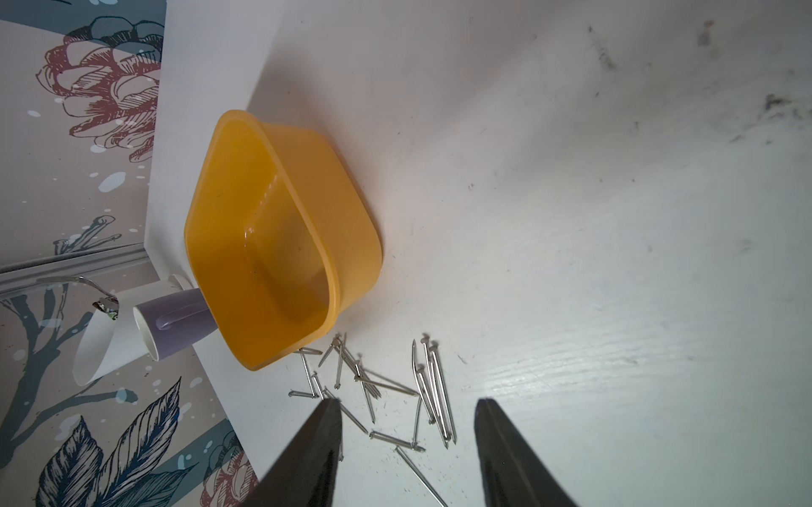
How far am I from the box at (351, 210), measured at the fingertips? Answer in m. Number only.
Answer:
0.147
